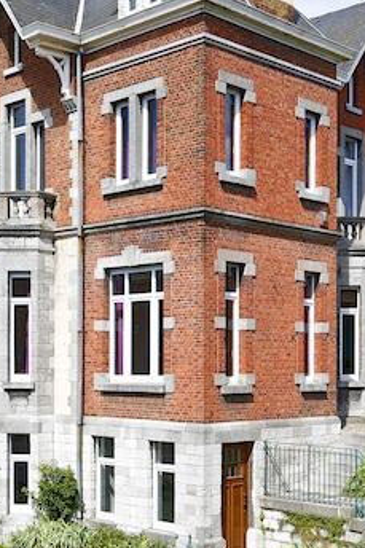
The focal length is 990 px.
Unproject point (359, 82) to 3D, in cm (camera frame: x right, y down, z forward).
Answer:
(459, -497, 2530)

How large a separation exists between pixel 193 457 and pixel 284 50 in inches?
341

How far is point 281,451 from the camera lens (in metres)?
20.2

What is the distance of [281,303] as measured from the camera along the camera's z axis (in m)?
20.8

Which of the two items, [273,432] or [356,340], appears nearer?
[273,432]

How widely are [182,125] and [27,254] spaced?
185 inches

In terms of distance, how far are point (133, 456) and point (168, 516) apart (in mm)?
1359

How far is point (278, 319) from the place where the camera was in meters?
20.7

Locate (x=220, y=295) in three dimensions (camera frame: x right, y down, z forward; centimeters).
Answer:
(74, 41, 1924)

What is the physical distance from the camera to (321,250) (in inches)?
866

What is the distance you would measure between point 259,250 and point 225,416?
3.41 meters

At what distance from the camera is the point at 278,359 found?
2064 centimetres

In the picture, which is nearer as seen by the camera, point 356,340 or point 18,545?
point 18,545

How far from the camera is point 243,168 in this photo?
65.2 feet

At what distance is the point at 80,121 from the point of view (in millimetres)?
21157

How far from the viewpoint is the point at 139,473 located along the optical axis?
19823mm

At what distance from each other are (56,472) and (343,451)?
5938mm

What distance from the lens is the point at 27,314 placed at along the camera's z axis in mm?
21748

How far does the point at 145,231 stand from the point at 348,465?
643cm

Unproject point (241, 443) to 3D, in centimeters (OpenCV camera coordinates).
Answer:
(116, 333, 1974)
